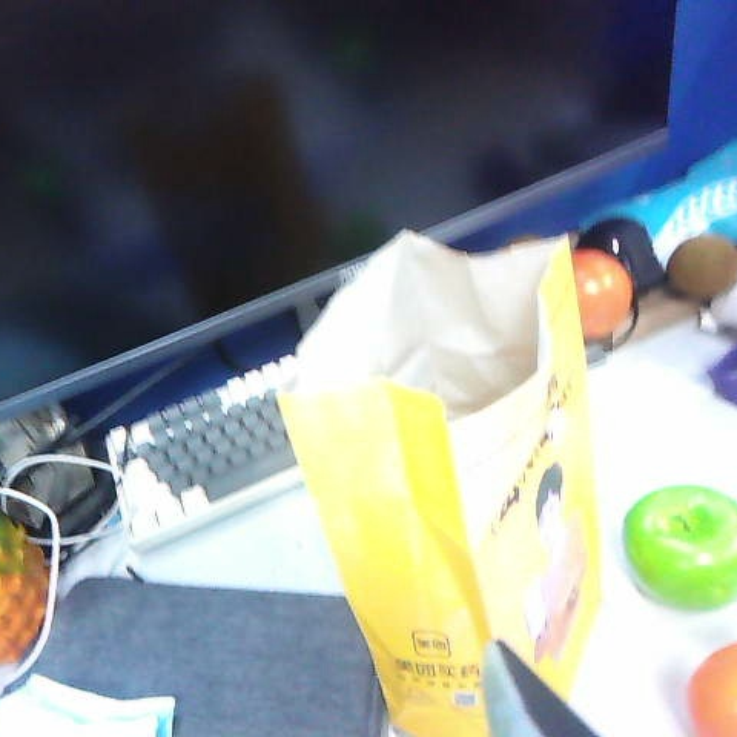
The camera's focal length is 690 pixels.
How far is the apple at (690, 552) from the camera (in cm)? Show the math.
Real size: about 7.9 cm
Edge pixels: (690, 485), (690, 611)
Size in the image = 611 - 485 = 126 px
Distance = focal length * real size / size in the image = 690 * 7.9 / 126 = 43.3 cm
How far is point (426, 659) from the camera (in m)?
0.370
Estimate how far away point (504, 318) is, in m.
0.366
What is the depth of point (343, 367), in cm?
33.6
